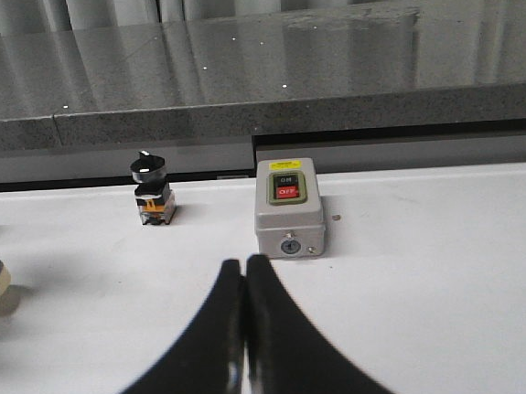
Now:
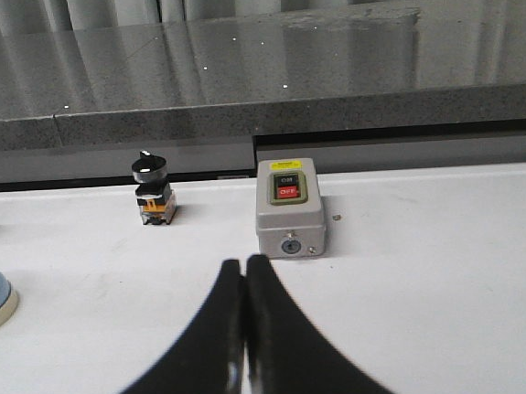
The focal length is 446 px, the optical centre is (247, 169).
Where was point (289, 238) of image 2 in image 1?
[289, 238]
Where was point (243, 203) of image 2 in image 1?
[243, 203]
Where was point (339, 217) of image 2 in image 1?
[339, 217]
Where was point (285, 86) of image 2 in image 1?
[285, 86]
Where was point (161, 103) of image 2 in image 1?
[160, 103]
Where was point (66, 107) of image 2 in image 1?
[65, 107]
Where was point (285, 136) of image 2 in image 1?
[285, 136]
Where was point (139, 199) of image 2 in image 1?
[138, 199]
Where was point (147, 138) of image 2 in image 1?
[147, 138]
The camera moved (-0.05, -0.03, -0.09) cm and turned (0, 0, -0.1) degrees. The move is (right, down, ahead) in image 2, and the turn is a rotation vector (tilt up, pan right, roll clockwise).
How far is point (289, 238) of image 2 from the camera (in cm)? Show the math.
In image 1: (289, 238)
Lens distortion: small
With the camera's turn undone = (289, 238) rotated by (0, 0, 0.1) degrees = (289, 238)
Parallax in x = 289 − 289 = 0 px, too small to triangulate
Depth by eye ≈ 38.0 cm
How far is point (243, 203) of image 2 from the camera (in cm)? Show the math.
In image 1: (243, 203)
Lens distortion: small
With the camera's turn undone = (243, 203) rotated by (0, 0, 0.1) degrees = (243, 203)
Parallax in x = 243 − 243 = 0 px, too small to triangulate
Depth by eye ≈ 48.5 cm
